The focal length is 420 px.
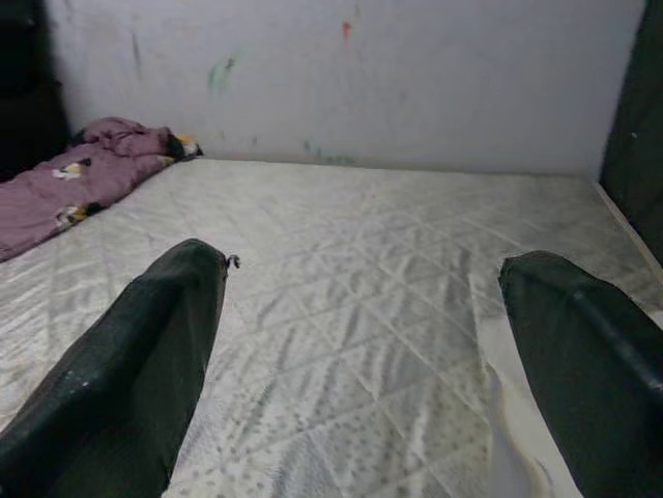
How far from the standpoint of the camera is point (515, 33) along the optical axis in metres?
1.011

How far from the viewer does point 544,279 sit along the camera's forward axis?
0.084 metres

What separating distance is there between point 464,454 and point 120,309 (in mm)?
484

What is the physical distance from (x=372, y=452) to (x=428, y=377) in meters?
0.134

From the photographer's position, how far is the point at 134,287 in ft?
0.238

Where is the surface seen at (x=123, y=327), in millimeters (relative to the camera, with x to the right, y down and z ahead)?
(-31, 12, 63)

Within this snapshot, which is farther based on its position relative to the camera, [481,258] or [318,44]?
[318,44]

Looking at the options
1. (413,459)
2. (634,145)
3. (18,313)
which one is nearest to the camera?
(413,459)

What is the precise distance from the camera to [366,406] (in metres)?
0.518

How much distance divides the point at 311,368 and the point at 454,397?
18.8 cm

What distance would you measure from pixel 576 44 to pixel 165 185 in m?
1.129

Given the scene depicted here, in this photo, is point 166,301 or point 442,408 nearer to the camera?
point 166,301

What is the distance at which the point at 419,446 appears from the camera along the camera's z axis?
47.1 cm

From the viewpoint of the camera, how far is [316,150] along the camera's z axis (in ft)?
4.367

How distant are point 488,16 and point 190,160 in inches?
38.92

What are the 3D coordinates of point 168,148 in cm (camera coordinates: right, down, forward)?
(-53.3, -31.6, 138.5)

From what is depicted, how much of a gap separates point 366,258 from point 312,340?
0.243 metres

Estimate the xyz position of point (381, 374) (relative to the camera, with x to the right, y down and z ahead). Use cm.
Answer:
(6.8, 17.1, 56.3)

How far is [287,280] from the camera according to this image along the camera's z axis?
76.2 cm

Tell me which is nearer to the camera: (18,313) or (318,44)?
(18,313)

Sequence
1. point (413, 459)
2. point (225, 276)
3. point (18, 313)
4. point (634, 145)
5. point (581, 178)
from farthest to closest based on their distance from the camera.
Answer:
point (581, 178), point (634, 145), point (18, 313), point (413, 459), point (225, 276)

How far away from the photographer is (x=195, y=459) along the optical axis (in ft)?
1.524

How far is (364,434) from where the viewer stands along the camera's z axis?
1.587 ft
